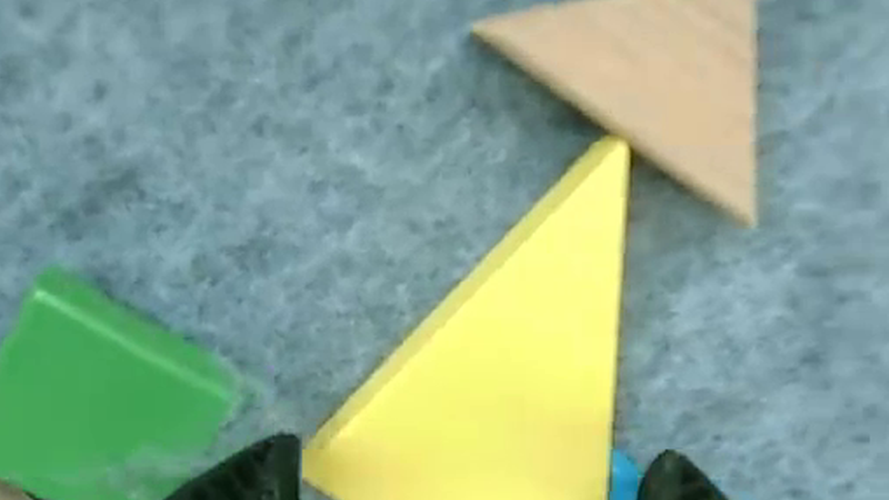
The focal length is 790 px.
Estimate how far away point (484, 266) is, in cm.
11.4
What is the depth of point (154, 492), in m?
0.125
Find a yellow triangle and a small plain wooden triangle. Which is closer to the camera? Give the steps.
Yellow triangle: at (467, 450), depth ~ 11.9 cm
Small plain wooden triangle: at (654, 60), depth ~ 9.9 cm
Comparison: 9.9 < 11.9
Closer: small plain wooden triangle
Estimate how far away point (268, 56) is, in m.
0.107
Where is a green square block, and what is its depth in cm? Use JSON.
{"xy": [98, 409], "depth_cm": 12.0}
